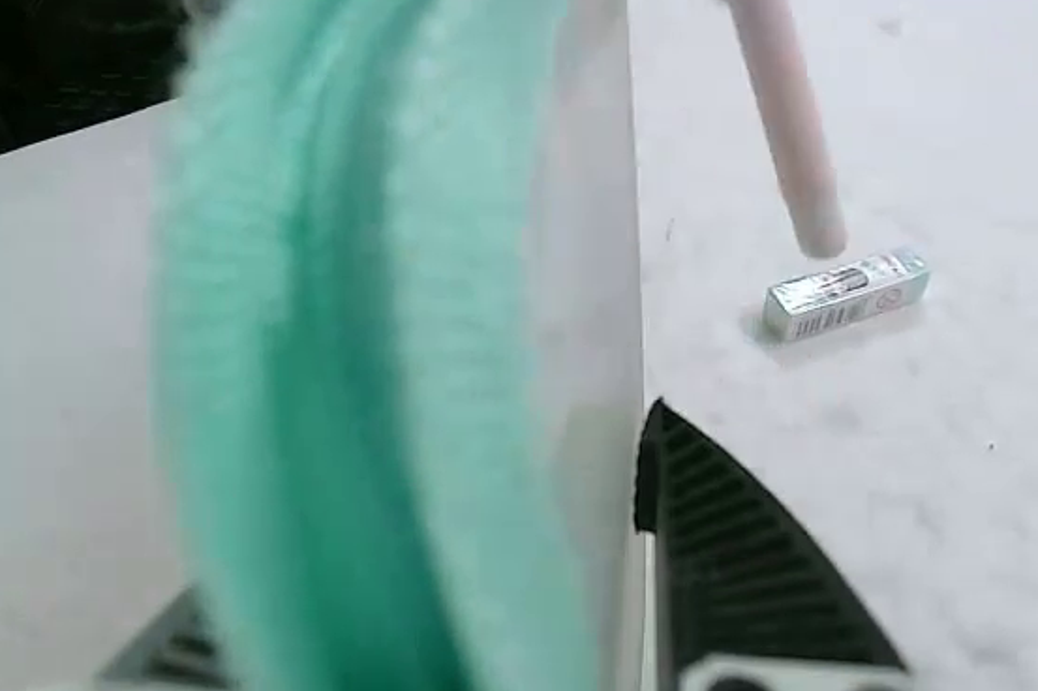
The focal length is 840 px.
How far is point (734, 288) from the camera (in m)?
0.332
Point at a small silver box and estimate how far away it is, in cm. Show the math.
Location: (845, 295)
Edge pixels: (764, 318), (930, 271)
Span in the image = sqrt((930 - 764)^2 + (318 - 271)^2) = 173 px
Physical span ≈ 6.2 cm
Distance from the camera = focal length * physical span / span in the image = 840 * 6.2 / 173 = 30.1 cm
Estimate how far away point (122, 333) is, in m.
0.342
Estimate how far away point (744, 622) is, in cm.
13.0
